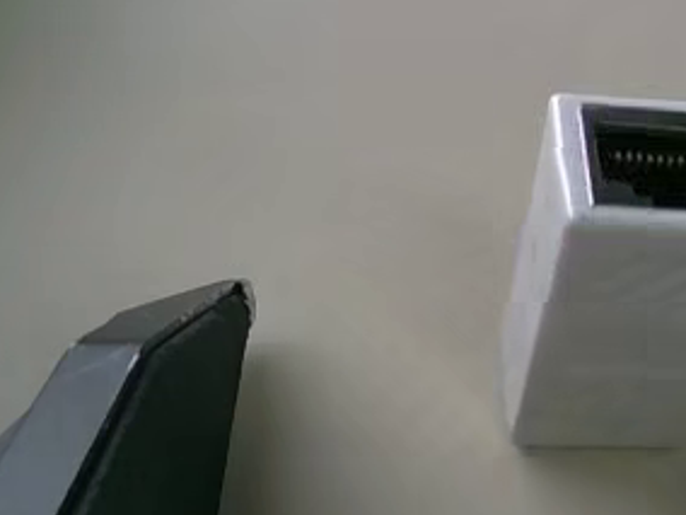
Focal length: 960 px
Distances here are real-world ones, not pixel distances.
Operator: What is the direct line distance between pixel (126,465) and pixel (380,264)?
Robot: 51 millimetres
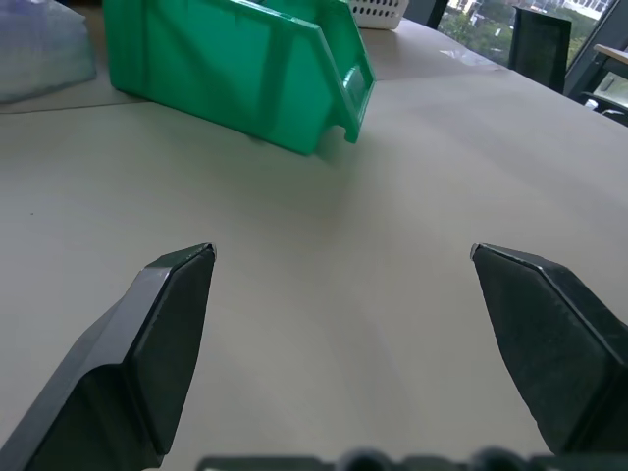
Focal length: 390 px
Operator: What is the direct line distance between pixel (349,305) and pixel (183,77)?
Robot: 182 millimetres
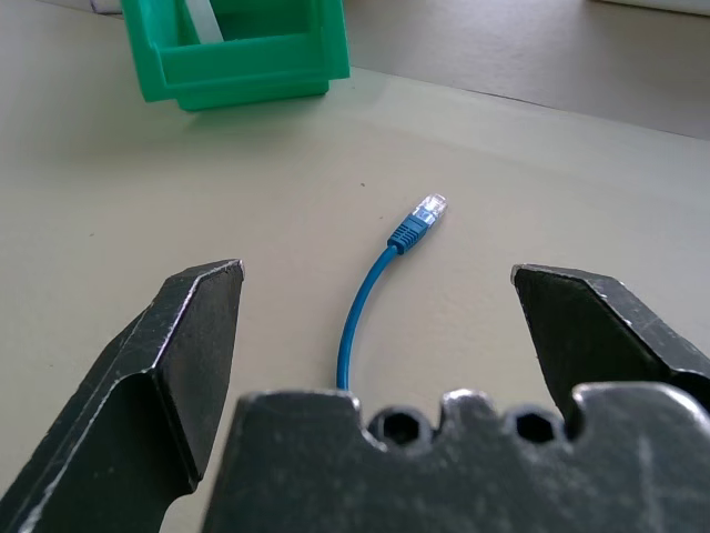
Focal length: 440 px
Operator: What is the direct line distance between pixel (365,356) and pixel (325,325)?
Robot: 22 millimetres
